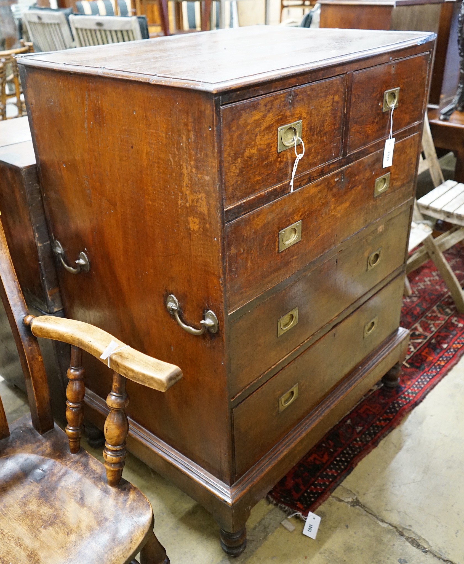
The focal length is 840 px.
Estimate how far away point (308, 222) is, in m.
2.059
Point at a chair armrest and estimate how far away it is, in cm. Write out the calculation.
Pixel: (99, 343)
Edge pixels: (28, 315), (177, 381)
Size in the image = sqrt((177 - 28)^2 + (381 - 315)^2) = 163 px
Actual size: about 34.4 cm
Distance = focal length * actual size / size in the image = 840 * 34.4 / 163 = 177.3 cm
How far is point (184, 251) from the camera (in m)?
1.890
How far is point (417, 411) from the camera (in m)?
2.750
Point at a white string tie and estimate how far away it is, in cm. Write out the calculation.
Pixel: (296, 160)
Edge pixels: (291, 191), (300, 137)
Size in the image = sqrt((300 - 291)^2 + (191 - 137)^2) = 55 px
Actual size: about 12.7 cm
Distance = focal length * actual size / size in the image = 840 * 12.7 / 55 = 194.0 cm
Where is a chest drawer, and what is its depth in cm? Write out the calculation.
Pixel: (312, 375)
Edge pixels: (236, 450), (404, 286)
Size in the image = sqrt((404 - 236)^2 + (450 - 286)^2) = 235 px
Actual size: about 65.3 cm
Distance = focal length * actual size / size in the image = 840 * 65.3 / 235 = 233.4 cm
